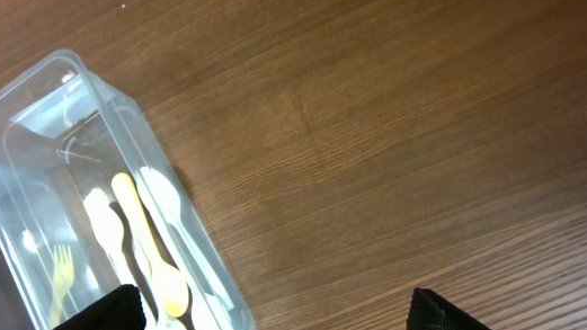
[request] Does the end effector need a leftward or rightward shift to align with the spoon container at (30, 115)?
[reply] The side of the gripper that the spoon container at (30, 115) is on is the left.
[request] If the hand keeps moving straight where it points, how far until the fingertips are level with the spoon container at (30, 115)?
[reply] The spoon container at (30, 115) lies ahead of the gripper tips, along the gripper axis, by 27.2 cm.
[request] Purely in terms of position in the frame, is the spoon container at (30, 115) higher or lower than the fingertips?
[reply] The spoon container at (30, 115) is higher in the frame.
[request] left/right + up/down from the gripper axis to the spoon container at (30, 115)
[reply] The alignment correction needed for the spoon container at (30, 115) in the end effector's frame is 24.1 cm to the left and 2.8 cm down.
